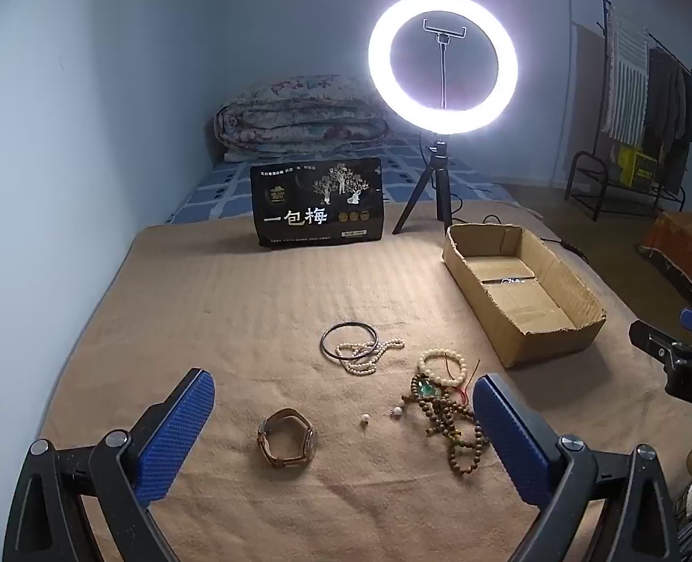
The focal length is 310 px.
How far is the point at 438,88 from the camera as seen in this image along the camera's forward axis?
1.463ft

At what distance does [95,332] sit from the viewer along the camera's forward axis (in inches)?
15.09

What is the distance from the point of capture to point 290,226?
55.1 centimetres

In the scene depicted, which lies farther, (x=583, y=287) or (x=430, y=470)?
(x=583, y=287)

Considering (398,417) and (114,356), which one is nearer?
(398,417)

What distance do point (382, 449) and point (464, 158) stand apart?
6.417 feet

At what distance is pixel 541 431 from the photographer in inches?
2.68

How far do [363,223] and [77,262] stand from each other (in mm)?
529

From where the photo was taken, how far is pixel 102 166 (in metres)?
0.45

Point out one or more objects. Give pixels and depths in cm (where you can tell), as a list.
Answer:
- cream pearl necklace (370, 360)
- pale bead bracelet (442, 365)
- snack bag (318, 202): 54.7 cm
- blanket (237, 294): 46.7 cm
- dark bangle (334, 331)
- brown-strapped watch (288, 438): 28.3 cm

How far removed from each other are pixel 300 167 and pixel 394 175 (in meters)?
0.52

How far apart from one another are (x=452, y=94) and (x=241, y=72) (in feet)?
4.29

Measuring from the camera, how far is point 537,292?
1.471 feet

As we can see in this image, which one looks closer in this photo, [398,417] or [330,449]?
[330,449]

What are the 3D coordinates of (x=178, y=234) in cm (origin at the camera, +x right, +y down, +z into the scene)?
(-37.3, -10.6, 62.4)

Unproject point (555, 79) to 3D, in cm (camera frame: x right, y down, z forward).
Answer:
(143.6, -137.8, 144.6)

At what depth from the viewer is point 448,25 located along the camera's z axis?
35.7 centimetres

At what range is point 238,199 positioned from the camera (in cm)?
82.2
